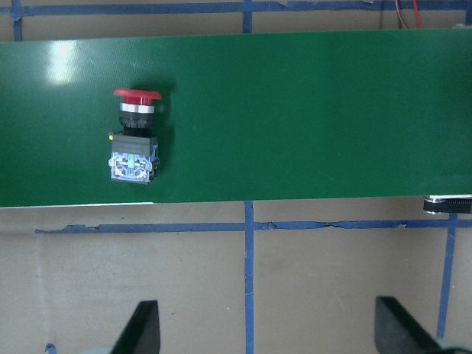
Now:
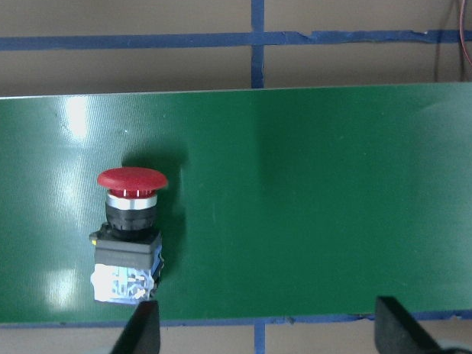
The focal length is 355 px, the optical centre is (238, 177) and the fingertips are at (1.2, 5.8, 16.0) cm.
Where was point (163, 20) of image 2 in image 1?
out of view
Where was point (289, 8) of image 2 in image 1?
out of view
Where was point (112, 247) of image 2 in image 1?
[124, 140]
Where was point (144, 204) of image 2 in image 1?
[146, 109]
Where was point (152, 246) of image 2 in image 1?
[151, 140]
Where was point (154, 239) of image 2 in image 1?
[153, 137]
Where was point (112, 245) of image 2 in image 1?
[124, 138]
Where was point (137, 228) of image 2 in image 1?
[140, 127]
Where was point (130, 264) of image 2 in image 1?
[136, 151]
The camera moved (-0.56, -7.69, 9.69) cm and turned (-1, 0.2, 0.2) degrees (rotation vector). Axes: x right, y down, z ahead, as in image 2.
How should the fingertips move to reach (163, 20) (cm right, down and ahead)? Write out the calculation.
In image 1: out of view, so can't triangulate
Estimated depth: about 27.4 cm
Right of the camera = (x - centre x) * depth / focal length = (163 - 238) * 27.4 / 355 = -5.8 cm
Down from the camera = (y - centre y) * depth / focal length = (20 - 177) * 27.4 / 355 = -12.1 cm
Offset = (right, down, depth) - fingertips = (-5.8, -12.1, 27.4) - (1.2, 5.8, 16.0) = (-7.0, -17.9, 11.4) cm
Would the fingertips close on that exact spot? no
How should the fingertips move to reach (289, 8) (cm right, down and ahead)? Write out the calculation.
In image 1: out of view, so can't triangulate
Estimated depth: about 27.3 cm
Right of the camera = (x - centre x) * depth / focal length = (289 - 238) * 27.3 / 355 = 3.9 cm
Down from the camera = (y - centre y) * depth / focal length = (8 - 177) * 27.3 / 355 = -13.0 cm
Offset = (right, down, depth) - fingertips = (3.9, -13.0, 27.3) - (1.2, 5.8, 16.0) = (2.7, -18.8, 11.3) cm
Would the fingertips close on that exact spot? no
